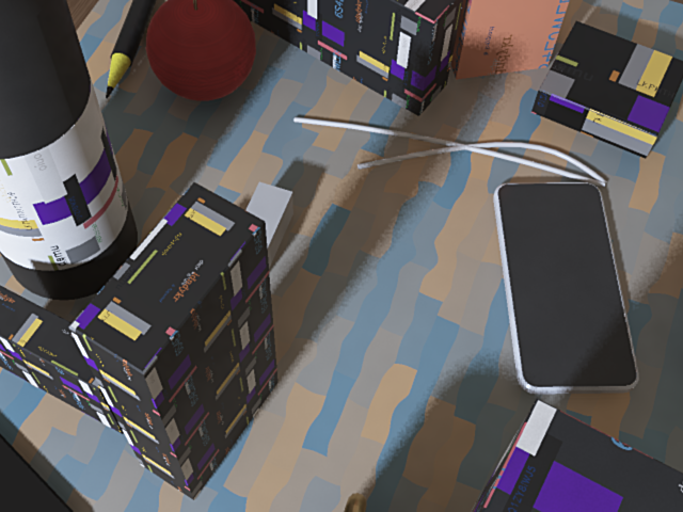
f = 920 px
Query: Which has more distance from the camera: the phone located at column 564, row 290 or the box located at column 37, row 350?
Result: The phone
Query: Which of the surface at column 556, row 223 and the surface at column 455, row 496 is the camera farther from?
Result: The surface at column 556, row 223
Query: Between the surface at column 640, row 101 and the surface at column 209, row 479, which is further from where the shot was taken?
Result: The surface at column 640, row 101
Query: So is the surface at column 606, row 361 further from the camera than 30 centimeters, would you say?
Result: Yes
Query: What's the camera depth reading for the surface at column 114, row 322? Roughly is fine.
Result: 38 centimeters
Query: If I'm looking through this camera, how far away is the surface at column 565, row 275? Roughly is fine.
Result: 61 centimeters
